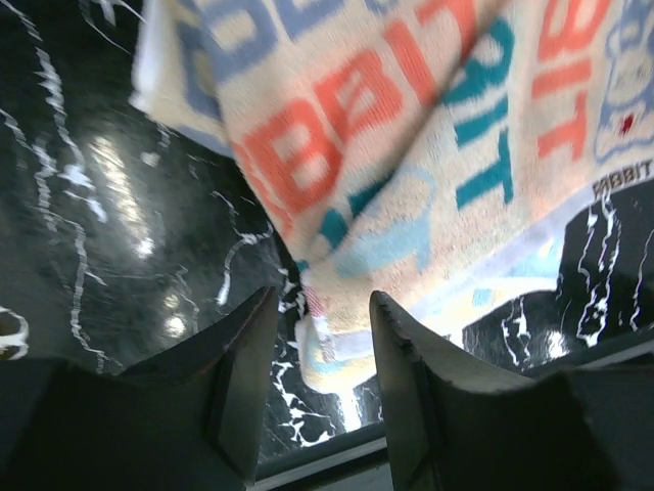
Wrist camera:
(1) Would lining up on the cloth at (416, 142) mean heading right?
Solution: Yep
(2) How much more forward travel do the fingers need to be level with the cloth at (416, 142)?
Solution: 0.047 m
